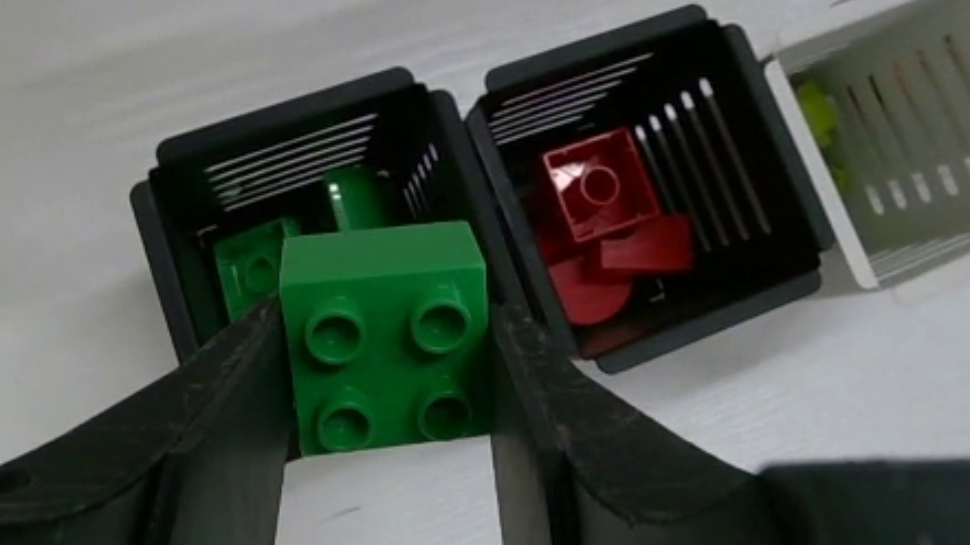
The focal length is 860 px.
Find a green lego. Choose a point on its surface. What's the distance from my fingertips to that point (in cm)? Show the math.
Where the fingertips would meet: at (388, 319), depth ~ 14.9 cm
Green lego: at (381, 337), depth ~ 13.7 cm
Ahead = object depth - fingertip depth = 13.7 - 14.9 = -1.2 cm
Right of the fingertips ~ -0.1 cm
Down from the fingertips ~ 0.2 cm
Straight-line distance = sqrt(ahead**2 + right**2 + down**2) = sqrt((-1.2)**2 + (-0.1)**2 + 0.2**2) = 1.2 cm
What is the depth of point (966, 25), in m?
0.265
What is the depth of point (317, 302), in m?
0.135
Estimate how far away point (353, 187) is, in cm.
28.2
